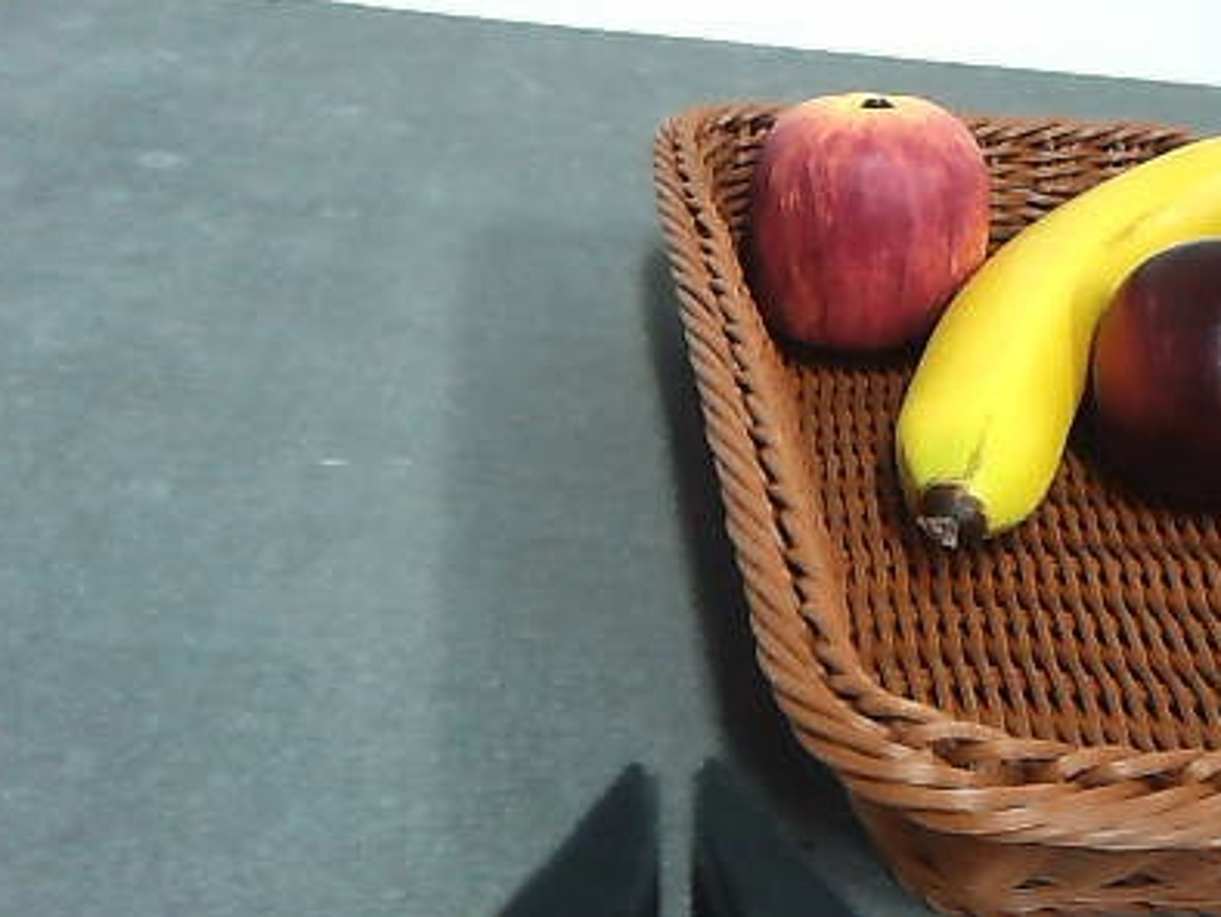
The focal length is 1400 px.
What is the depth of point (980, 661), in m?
0.307
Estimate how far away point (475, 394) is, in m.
0.397
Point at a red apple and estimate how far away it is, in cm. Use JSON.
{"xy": [872, 202], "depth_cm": 37.6}
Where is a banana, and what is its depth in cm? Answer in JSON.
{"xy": [1002, 373], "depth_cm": 33.8}
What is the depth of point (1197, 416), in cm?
33.7
